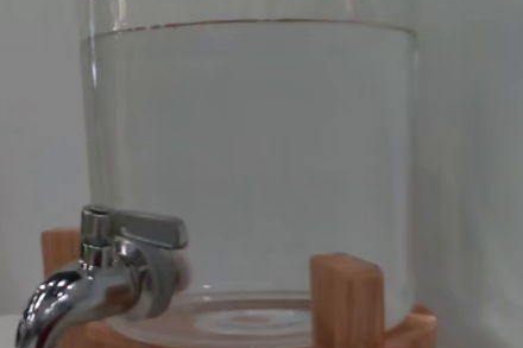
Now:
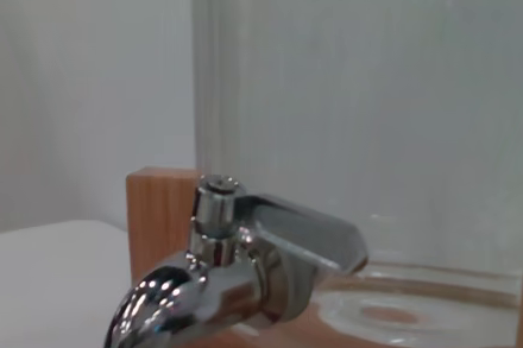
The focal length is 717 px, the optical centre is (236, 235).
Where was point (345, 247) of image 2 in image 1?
[175, 233]
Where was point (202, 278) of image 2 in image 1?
[90, 277]
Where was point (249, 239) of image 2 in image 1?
[125, 253]
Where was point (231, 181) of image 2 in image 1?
[107, 206]
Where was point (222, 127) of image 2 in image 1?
[107, 180]
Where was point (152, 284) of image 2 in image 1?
[51, 284]
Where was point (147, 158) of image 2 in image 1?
hidden
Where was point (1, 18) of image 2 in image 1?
out of view
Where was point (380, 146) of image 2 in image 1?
[229, 195]
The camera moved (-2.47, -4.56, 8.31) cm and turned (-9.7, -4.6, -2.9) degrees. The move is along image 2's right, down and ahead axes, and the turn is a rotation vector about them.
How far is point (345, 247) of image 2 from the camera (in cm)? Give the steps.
Same point in image 1: (175, 233)
Lens distortion: small
Corrected for the turn = (175, 233) rotated by (9.7, 4.6, 2.9) degrees = (236, 109)
Shift in y = 109 − 247 = -138 px
Pixels from centre = 109 − 235 = -126 px
Depth = (focal length × move down − pixels from centre × move ahead) / shift = (717 × (-4.56) − (-126) × 8.31) / (-138) = (-3269.52 − (-1047.06)) / (-138) = -2222.46 / (-138) = 16.1 cm
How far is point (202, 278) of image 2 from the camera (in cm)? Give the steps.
Same point in image 1: (90, 277)
Lens distortion: small
Corrected for the turn = (90, 277) rotated by (9.7, 4.6, 2.9) degrees = (150, 150)
Shift in y = 150 − 278 = -128 px
Pixels from centre = 150 − 235 = -85 px
Depth = (focal length × move down − pixels from centre × move ahead) / shift = (717 × (-4.56) − (-85) × 8.31) / (-128) = (-3269.52 − (-706.35)) / (-128) = -2563.17 / (-128) = 20.0 cm
